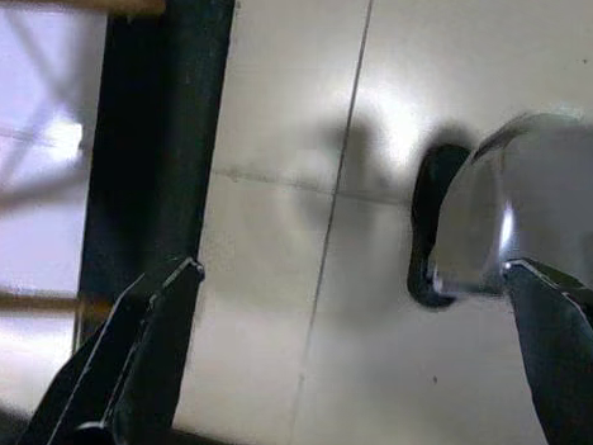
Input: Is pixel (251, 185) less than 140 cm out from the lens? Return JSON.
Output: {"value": true}
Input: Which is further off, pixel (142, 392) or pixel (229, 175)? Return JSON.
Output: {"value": "pixel (229, 175)"}
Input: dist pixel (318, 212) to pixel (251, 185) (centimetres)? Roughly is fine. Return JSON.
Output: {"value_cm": 9}
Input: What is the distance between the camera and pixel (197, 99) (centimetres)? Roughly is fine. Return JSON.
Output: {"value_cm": 62}
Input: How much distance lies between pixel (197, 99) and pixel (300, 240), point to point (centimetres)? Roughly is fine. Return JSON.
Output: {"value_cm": 21}
